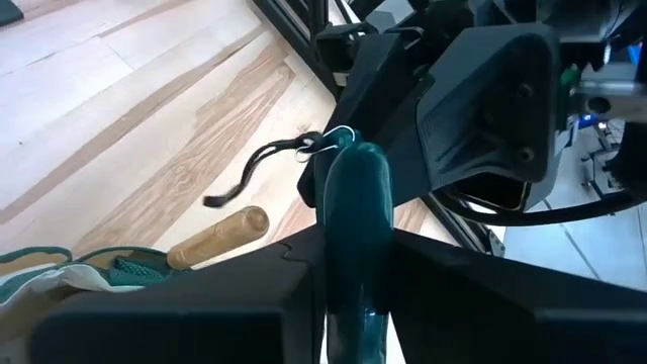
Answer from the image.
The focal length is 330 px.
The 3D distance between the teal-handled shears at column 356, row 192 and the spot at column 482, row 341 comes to 41 millimeters.
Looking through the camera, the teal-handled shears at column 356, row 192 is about 81 millimeters away.
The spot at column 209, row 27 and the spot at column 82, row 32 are 133 millimeters apart.
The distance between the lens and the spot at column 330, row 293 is 86 millimeters.
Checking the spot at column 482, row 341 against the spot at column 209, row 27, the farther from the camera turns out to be the spot at column 209, row 27.
